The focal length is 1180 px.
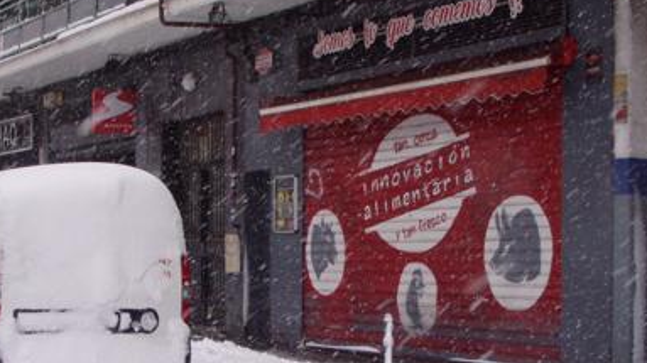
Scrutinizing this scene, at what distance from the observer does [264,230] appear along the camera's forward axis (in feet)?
51.8

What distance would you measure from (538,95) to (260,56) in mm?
4937

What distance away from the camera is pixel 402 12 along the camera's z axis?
12821 millimetres

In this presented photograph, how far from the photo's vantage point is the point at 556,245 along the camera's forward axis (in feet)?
36.4

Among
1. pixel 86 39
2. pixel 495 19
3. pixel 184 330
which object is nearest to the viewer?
pixel 184 330

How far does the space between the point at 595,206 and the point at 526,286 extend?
1.22m

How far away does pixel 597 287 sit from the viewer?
10522 millimetres

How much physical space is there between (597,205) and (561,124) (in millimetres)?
909

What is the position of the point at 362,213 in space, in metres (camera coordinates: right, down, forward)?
(0.45, 0.37, 13.74)

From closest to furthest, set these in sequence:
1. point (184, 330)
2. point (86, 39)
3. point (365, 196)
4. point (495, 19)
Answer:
1. point (184, 330)
2. point (495, 19)
3. point (365, 196)
4. point (86, 39)

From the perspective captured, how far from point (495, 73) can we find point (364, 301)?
3.62 meters

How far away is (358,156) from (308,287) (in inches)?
75.3

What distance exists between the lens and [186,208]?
58.8 ft

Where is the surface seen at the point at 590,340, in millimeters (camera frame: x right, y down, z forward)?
(2359, 1406, 10556)

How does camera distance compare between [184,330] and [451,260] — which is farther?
[451,260]

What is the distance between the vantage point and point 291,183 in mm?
14952

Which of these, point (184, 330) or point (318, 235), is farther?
point (318, 235)

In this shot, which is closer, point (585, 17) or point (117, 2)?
point (585, 17)

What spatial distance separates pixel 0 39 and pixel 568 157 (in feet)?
45.0

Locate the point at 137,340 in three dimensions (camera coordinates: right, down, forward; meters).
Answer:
(-1.43, 1.22, 8.99)

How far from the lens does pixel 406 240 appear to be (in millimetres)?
13052

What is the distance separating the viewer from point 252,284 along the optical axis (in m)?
15.7

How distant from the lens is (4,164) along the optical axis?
24320 mm
